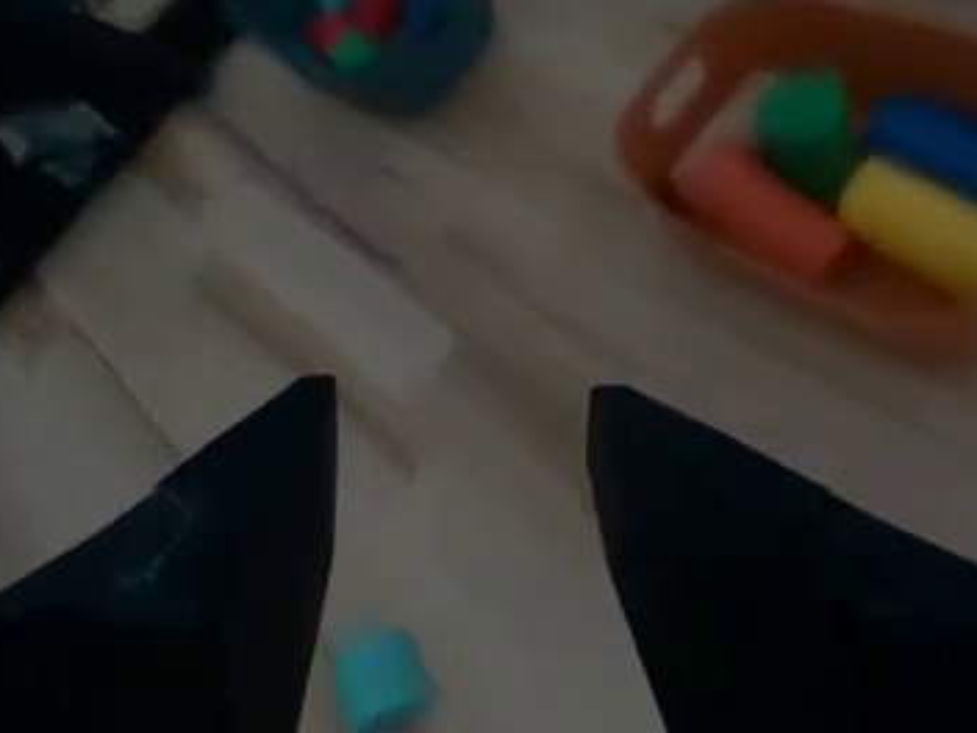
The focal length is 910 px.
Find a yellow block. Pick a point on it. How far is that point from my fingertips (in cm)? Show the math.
Where the fingertips would meet: at (476, 416), depth ≈ 10.9 cm
Yellow block: at (908, 215), depth ≈ 31.5 cm
Forward = object depth − fingertip depth = 31.5 − 10.9 = 20.6 cm
Right of the fingertips ≈ 17.1 cm
Down from the fingertips ≈ -3.5 cm
Straight-line distance = √(forward² + right² + down²) = √(20.6² + 17.1² + (-3.5)²) = 27.0 cm
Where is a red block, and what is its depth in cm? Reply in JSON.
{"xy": [376, 9], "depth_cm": 50.8}
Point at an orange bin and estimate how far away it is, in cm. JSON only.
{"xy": [778, 31], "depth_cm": 36.6}
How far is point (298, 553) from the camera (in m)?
0.082
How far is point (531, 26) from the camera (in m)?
0.496
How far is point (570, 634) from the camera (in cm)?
33.0
